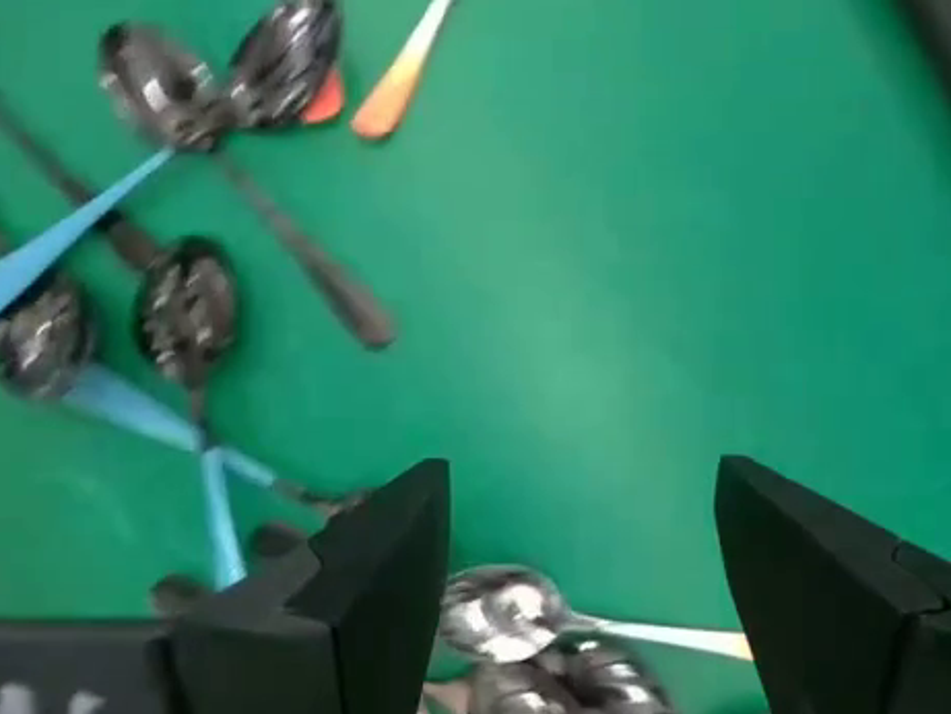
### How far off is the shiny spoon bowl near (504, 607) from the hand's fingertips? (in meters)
0.148

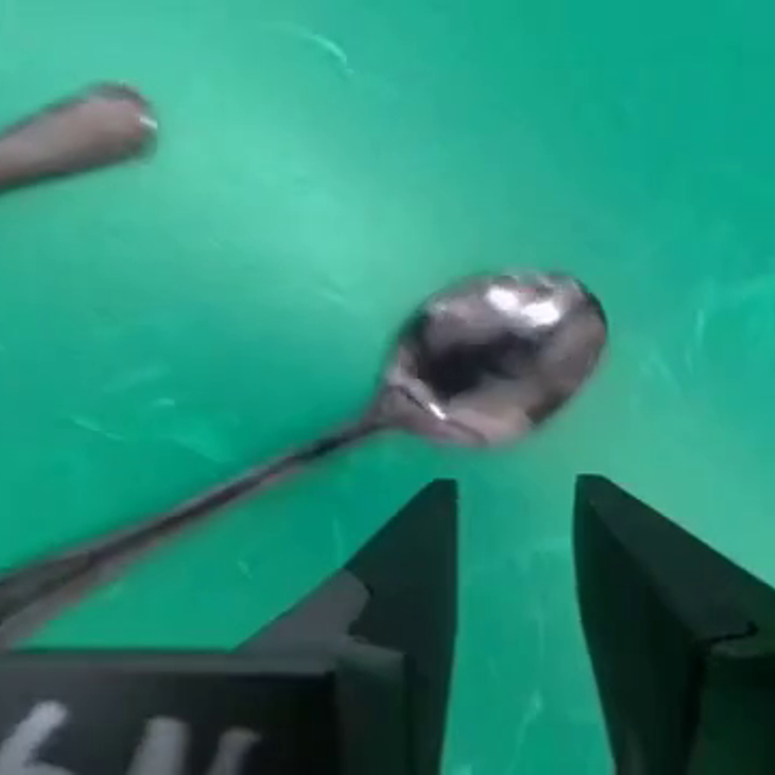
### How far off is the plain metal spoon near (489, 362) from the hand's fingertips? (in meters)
0.068

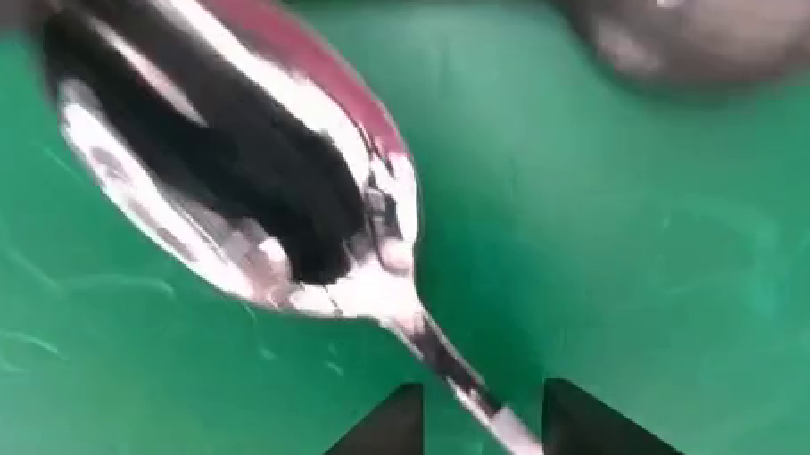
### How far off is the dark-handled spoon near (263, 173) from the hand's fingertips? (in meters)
0.057

